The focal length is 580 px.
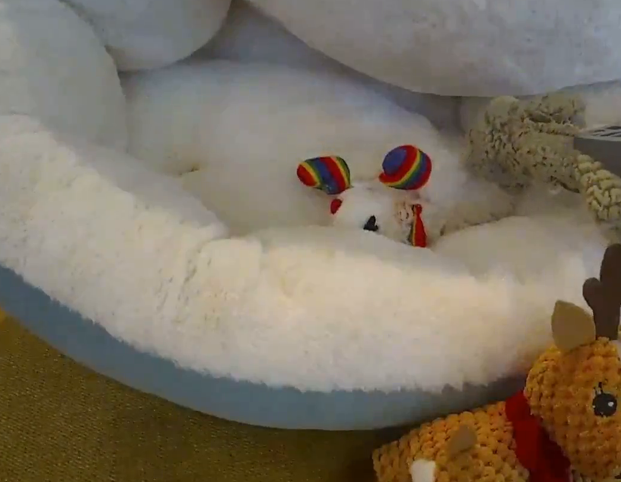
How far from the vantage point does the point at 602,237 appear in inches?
13.51

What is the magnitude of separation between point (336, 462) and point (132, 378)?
12.1 cm

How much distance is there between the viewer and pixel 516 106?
1.215 feet

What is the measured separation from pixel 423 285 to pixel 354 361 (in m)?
0.056

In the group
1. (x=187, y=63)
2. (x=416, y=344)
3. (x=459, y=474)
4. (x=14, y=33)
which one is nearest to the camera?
(x=459, y=474)

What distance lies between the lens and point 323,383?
0.868 feet

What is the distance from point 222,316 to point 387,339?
7.6 cm

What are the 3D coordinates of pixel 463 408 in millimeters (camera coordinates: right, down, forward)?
(78, 85, 289)

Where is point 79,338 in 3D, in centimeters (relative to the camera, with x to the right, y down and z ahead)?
(-10.4, 4.1, 26.9)

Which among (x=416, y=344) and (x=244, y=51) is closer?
(x=416, y=344)

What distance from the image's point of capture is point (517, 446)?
0.250m

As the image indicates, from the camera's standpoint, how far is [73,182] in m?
0.294

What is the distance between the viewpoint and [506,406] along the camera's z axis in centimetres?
27.1

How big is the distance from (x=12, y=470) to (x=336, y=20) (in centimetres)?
31.0

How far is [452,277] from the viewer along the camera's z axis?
304 millimetres

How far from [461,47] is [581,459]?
26.1cm

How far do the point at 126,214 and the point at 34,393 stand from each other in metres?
0.156

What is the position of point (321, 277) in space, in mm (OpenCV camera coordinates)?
(4, 16, 281)

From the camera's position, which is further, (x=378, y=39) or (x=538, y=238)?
(x=378, y=39)

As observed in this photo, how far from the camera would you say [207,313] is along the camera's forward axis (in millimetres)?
264

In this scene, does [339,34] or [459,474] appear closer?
[459,474]

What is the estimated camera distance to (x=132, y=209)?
0.292 m

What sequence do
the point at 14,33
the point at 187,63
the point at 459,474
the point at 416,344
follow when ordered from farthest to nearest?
1. the point at 187,63
2. the point at 14,33
3. the point at 416,344
4. the point at 459,474
